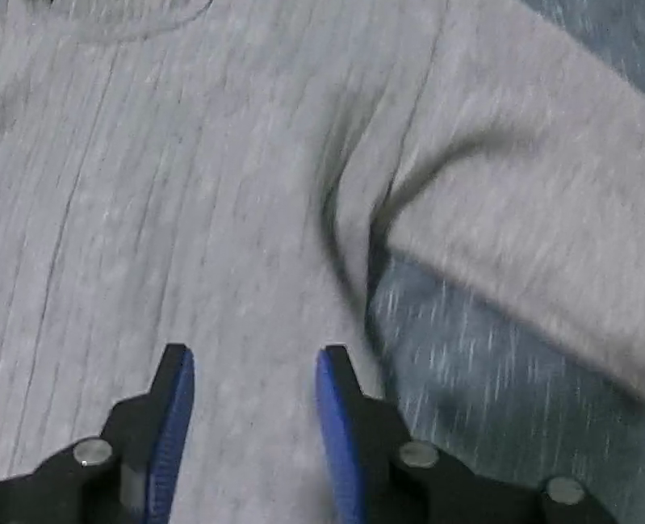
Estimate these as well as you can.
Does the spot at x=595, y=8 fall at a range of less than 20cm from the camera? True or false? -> False.
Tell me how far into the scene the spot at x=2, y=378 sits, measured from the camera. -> 0.239m.
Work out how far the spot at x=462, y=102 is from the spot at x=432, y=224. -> 0.063m.
